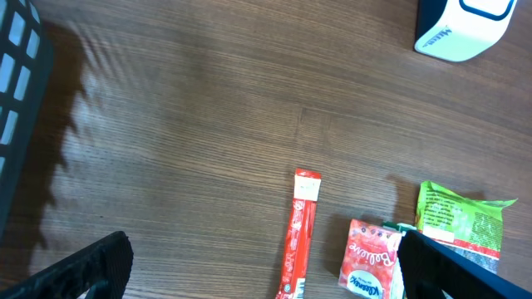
Tool tip moves 12 centimetres along its heading. Still short of the green packet @ <459, 220> afterwards?
[a] Yes [b] No

a

To get my fingers lined up with the green packet @ <459, 220>, which way and how far do I move sideways?
[a] 23 centimetres right [b] 23 centimetres left

a

